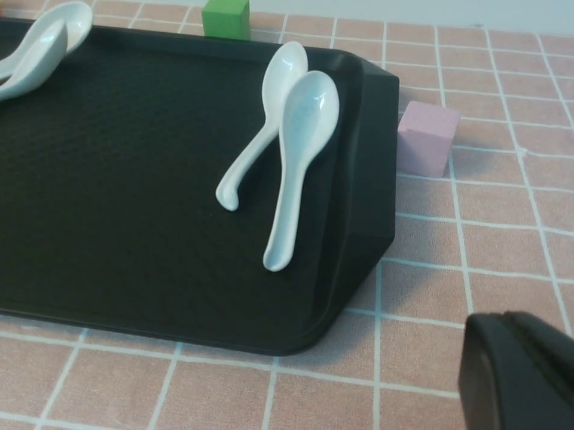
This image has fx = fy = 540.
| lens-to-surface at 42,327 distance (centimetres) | 29 |
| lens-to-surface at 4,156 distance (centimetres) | 38 |
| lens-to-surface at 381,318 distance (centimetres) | 30 |
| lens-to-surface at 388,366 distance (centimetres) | 28 |
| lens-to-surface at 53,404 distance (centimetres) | 26 |
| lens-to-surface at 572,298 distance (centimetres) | 32 |
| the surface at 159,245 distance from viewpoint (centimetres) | 33 |
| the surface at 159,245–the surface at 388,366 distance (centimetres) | 15 |
